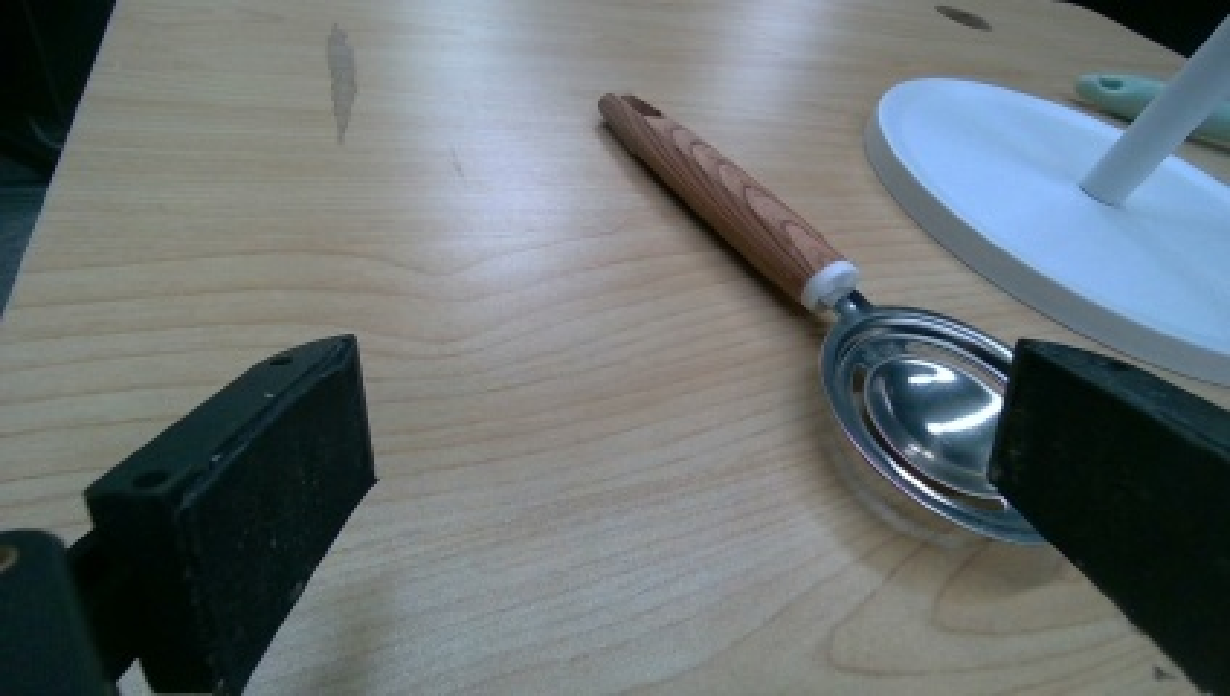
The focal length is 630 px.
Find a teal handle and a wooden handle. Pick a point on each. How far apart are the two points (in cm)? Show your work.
Teal handle: at (1121, 94), depth ≈ 39.2 cm
Wooden handle: at (778, 242), depth ≈ 18.3 cm
Difference in the image plane ≈ 29.9 cm
Depth difference = 39.2 − 18.3 = 20.9 cm
Straight-line distance = √(difference in the image plane² + depth difference²) = √(29.9² + 20.9²) = 36.5 cm
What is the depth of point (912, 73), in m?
0.373
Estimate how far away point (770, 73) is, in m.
0.318
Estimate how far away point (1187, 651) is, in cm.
6.9
